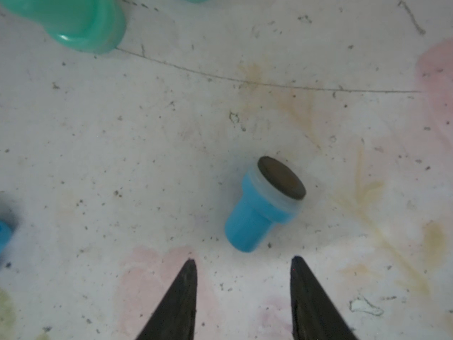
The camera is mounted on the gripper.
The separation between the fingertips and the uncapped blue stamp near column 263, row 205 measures three centimetres.
